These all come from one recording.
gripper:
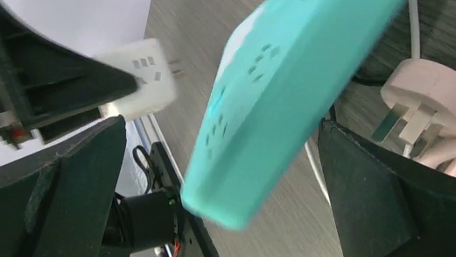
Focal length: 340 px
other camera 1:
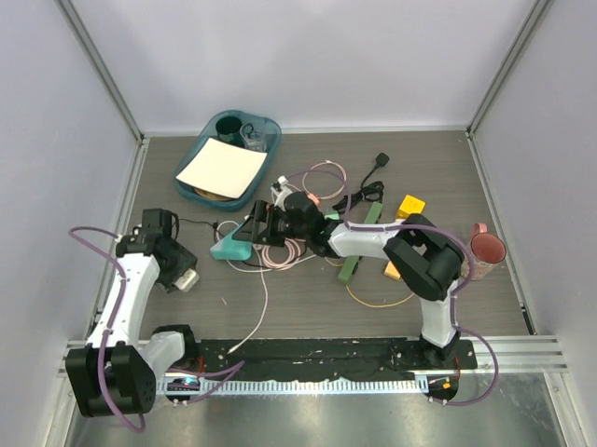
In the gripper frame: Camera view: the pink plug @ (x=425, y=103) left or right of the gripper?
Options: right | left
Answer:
right
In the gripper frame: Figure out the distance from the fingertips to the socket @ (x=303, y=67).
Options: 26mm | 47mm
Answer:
47mm
